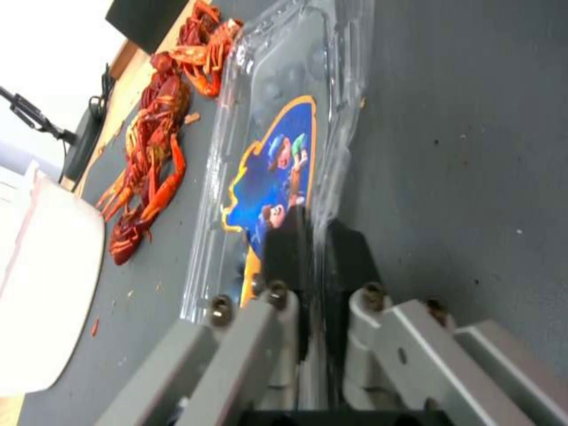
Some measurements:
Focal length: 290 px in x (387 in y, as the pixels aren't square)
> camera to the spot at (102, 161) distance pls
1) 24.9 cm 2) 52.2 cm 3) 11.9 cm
2
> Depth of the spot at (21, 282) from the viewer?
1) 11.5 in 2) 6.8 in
1
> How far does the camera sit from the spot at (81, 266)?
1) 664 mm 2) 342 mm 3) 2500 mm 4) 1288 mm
2
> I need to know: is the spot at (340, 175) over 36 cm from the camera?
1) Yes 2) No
2
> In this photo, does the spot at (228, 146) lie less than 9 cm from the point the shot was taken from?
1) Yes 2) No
2
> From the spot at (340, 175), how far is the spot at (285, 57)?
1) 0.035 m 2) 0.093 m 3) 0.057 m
2
